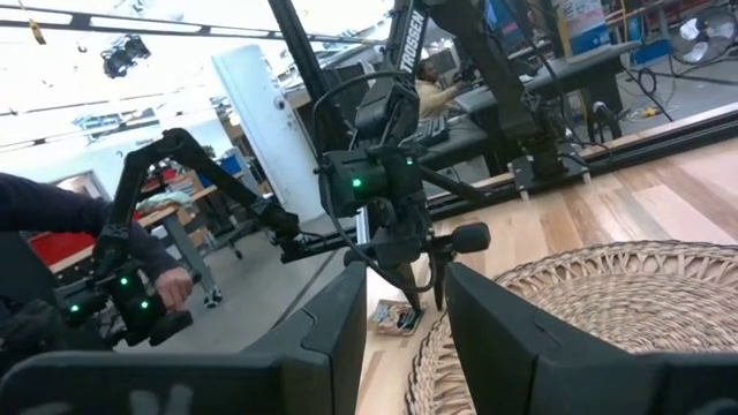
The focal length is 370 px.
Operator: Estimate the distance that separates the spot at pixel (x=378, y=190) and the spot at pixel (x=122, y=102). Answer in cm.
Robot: roughly 483.7 centimeters
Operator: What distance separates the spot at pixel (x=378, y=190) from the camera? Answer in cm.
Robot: roughly 42.7 centimeters
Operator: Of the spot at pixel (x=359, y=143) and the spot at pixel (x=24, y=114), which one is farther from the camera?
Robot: the spot at pixel (x=24, y=114)
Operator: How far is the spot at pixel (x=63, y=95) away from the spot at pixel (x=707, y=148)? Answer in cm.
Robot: roughly 500.5 centimeters
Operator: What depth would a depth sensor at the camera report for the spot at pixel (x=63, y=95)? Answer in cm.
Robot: roughly 381.5 centimeters
